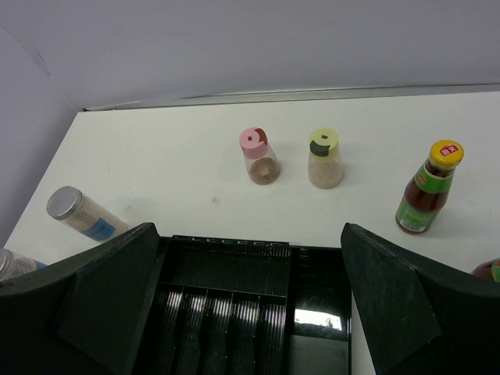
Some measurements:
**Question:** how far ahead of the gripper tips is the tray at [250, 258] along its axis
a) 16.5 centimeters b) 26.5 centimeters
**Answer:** a

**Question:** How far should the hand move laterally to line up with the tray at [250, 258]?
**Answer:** right: 0.4 centimeters

